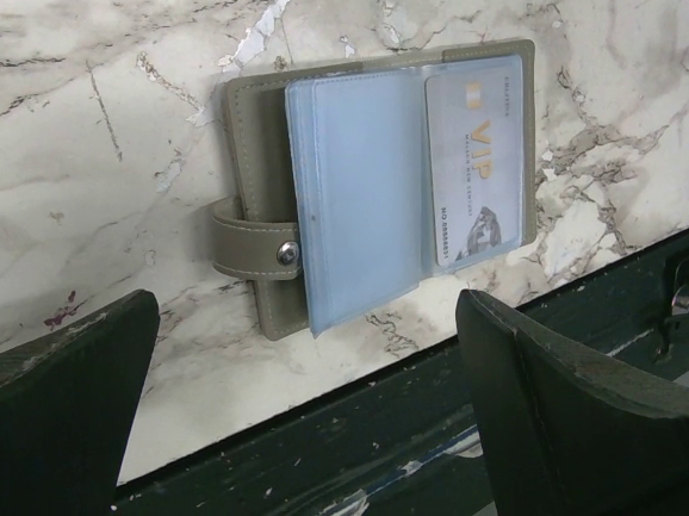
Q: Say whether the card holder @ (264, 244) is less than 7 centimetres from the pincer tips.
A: Yes.
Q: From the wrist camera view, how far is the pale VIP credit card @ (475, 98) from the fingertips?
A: 13.3 centimetres.
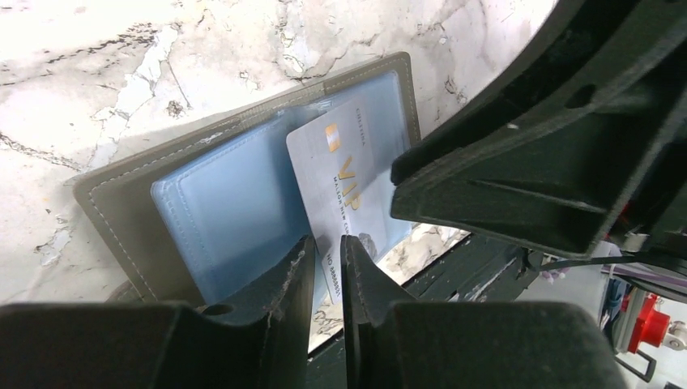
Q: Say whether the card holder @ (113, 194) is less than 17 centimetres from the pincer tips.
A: Yes.
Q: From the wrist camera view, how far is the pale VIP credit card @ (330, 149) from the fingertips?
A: 4.1 centimetres.
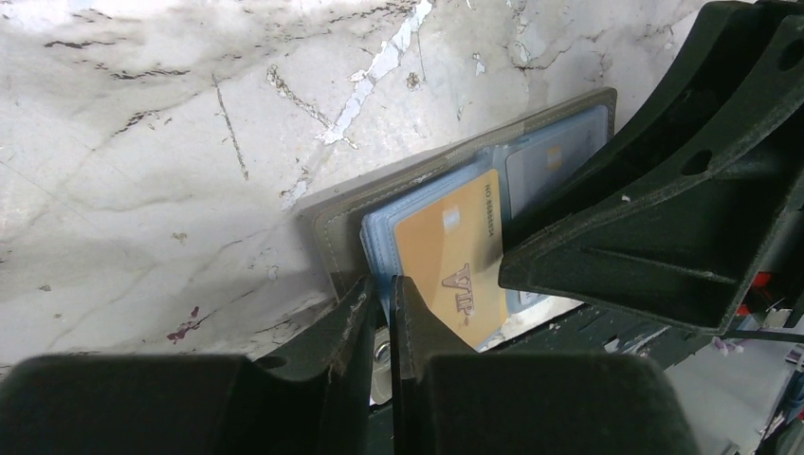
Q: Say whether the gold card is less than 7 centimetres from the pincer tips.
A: Yes.
